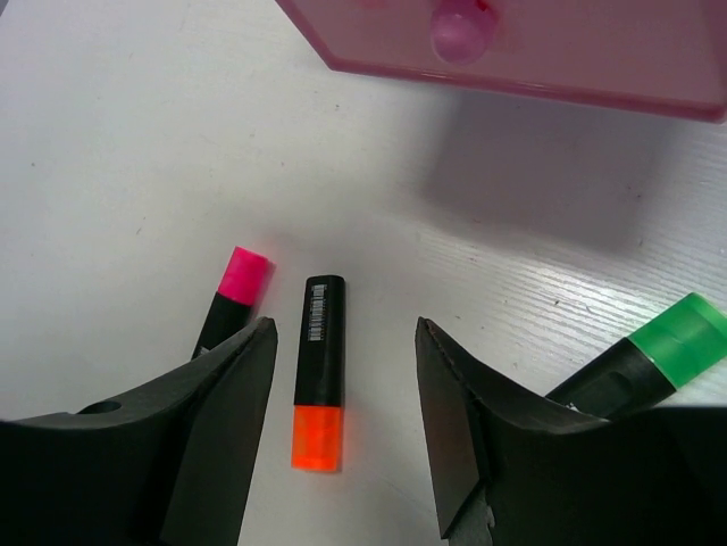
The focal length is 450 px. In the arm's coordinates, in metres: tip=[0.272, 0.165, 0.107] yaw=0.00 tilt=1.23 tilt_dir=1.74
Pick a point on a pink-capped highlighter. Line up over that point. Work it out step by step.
Pink-capped highlighter: at (243, 281)
Spot straight below the gripper: (428, 361)
Offset right in the image ≈ -0.114 m
Offset up in the image ≈ 0.053 m
Image right, in the arm's axes = (cos(yaw), sin(yaw)) = (cos(0.00), sin(0.00)) = (1.000, 0.000)
Image up, in the arm's axes = (-sin(yaw), cos(yaw)) = (0.000, 1.000)
Move = offset right × image right + offset up × image up = -0.114 × (1.000, 0.000) + 0.053 × (0.000, 1.000) = (-0.114, 0.053) m
Target = tip + move = (0.272, 0.165) + (-0.114, 0.053) = (0.158, 0.218) m
Distance to move = √((-0.114)² + 0.053²) = 0.126 m
Lined up already (within 0.02 m)? 0.126 ≥ 0.02, so no
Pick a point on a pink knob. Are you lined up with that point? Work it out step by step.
Pink knob: at (462, 25)
Spot straight below the gripper: (428, 361)
Offset right in the image ≈ 0.051 m
Offset up in the image ≈ 0.078 m
Image right, in the arm's axes = (cos(yaw), sin(yaw)) = (cos(0.00), sin(0.00)) = (1.000, 0.000)
Image up, in the arm's axes = (-sin(yaw), cos(yaw)) = (0.000, 1.000)
Move = offset right × image right + offset up × image up = 0.051 × (1.000, 0.000) + 0.078 × (0.000, 1.000) = (0.051, 0.078) m
Target = tip + move = (0.272, 0.165) + (0.051, 0.078) = (0.323, 0.243) m
Distance to move = √(0.051² + 0.078²) = 0.093 m
Lined up (within 0.02 m)? 0.093 ≥ 0.02, so no
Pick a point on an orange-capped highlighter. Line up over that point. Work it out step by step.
Orange-capped highlighter: at (322, 349)
Spot straight below the gripper: (428, 361)
Offset right in the image ≈ -0.055 m
Offset up in the image ≈ 0.007 m
Image right, in the arm's axes = (cos(yaw), sin(yaw)) = (cos(0.00), sin(0.00)) = (1.000, 0.000)
Image up, in the arm's axes = (-sin(yaw), cos(yaw)) = (0.000, 1.000)
Move = offset right × image right + offset up × image up = -0.055 × (1.000, 0.000) + 0.007 × (0.000, 1.000) = (-0.055, 0.007) m
Target = tip + move = (0.272, 0.165) + (-0.055, 0.007) = (0.217, 0.172) m
Distance to move = √((-0.055)² + 0.007²) = 0.055 m
Lined up already (within 0.02 m)? 0.055 ≥ 0.02, so no
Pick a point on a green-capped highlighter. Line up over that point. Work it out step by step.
Green-capped highlighter: at (652, 363)
Spot straight below the gripper: (428, 361)
Offset right in the image ≈ 0.098 m
Offset up in the image ≈ -0.007 m
Image right, in the arm's axes = (cos(yaw), sin(yaw)) = (cos(0.00), sin(0.00)) = (1.000, 0.000)
Image up, in the arm's axes = (-sin(yaw), cos(yaw)) = (0.000, 1.000)
Move = offset right × image right + offset up × image up = 0.098 × (1.000, 0.000) + (-0.007) × (0.000, 1.000) = (0.098, -0.007) m
Target = tip + move = (0.272, 0.165) + (0.098, -0.007) = (0.370, 0.158) m
Distance to move = √(0.098² + (-0.007)²) = 0.098 m
Lined up already (within 0.02 m)? 0.098 ≥ 0.02, so no
